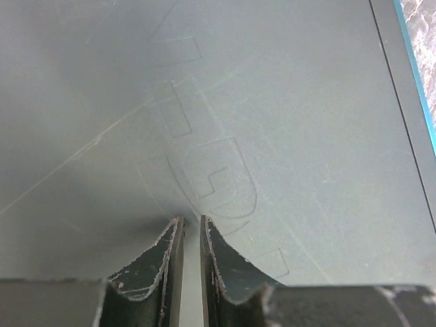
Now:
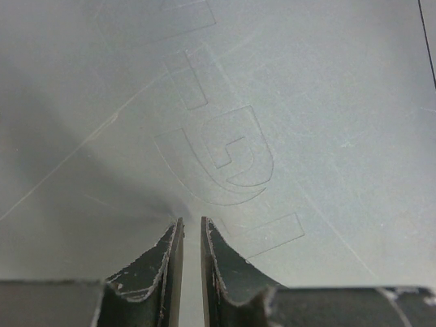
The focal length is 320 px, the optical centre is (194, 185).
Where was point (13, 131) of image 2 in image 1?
out of view
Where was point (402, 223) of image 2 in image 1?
[386, 264]
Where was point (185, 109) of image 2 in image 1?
[169, 136]
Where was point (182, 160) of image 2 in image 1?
[164, 187]
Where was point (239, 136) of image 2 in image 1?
[222, 166]
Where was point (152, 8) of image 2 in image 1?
[141, 40]
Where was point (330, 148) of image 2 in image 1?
[312, 183]
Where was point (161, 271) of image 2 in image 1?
on the gripper
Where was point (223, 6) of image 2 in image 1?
[209, 44]
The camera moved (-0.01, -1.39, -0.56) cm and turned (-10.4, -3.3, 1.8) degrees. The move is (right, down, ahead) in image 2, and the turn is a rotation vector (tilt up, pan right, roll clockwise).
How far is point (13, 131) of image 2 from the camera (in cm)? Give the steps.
Same point in image 1: out of view, so can't triangulate
Estimated depth ≈ 14.2 cm
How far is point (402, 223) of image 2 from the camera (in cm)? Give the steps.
Same point in image 1: (386, 264)
Lens distortion: small
Without the rotation = (386, 264) rotated by (10.4, 3.3, -1.8) degrees = (408, 200)
Parallax in y = 200 − 223 = -23 px
Pixels from centre = 200 − 185 = 15 px
Depth = (focal length × move down − pixels from centre × move ahead) ÷ parallax = (320 × (-1.39) − 15 × (-0.56)) ÷ (-23) = (-444.8 − (-8.4)) ÷ (-23) = -436.4 ÷ (-23) = 19.0 cm
